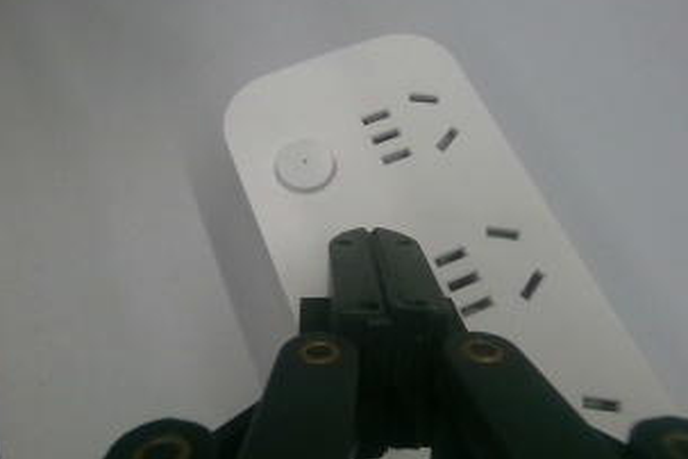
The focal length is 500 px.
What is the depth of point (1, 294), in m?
0.147
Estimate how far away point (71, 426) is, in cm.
13.3
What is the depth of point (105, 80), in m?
0.175
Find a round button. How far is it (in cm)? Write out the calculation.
Location: (305, 167)
Edges: (275, 165), (334, 165)
Apparent size = 334 - 275 = 59 px
Actual size ≈ 1.5 cm
Depth = focal length * actual size / apparent size = 500 * 1.5 / 59 = 12.7 cm
